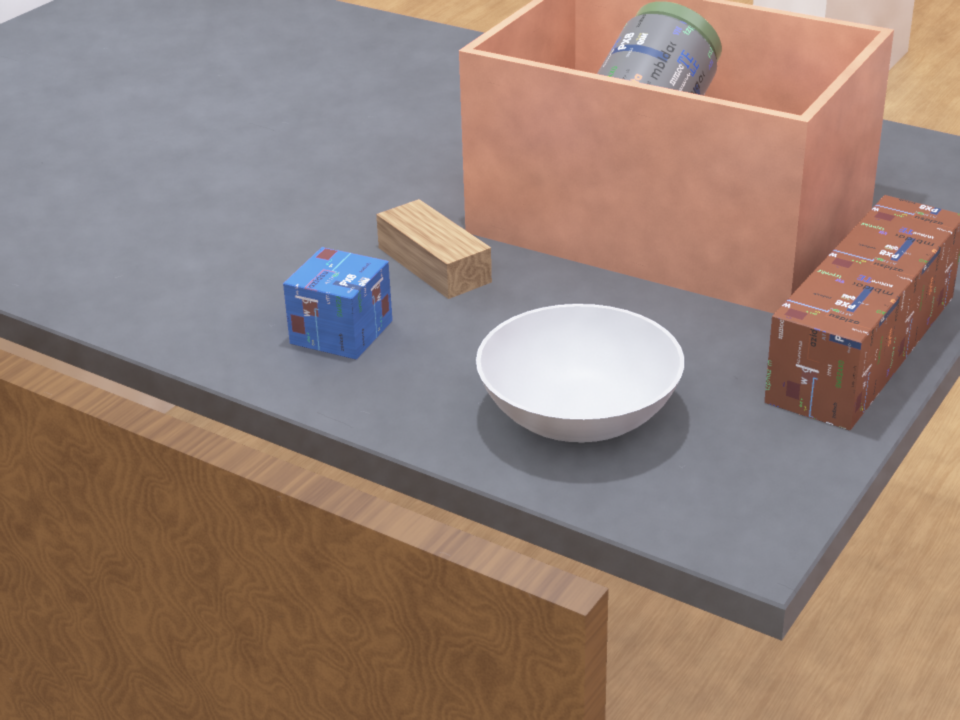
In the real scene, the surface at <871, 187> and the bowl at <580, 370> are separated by 0.36 metres, point to point.
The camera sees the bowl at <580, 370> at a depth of 1.19 metres.
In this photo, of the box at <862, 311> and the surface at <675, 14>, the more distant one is the surface at <675, 14>.
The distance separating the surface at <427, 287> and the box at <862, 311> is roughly 0.37 metres.
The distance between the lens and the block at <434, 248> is 1.30 metres.
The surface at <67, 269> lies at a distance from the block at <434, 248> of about 0.32 metres.
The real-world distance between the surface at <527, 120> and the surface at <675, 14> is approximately 0.15 metres.
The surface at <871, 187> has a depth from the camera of 1.38 metres.
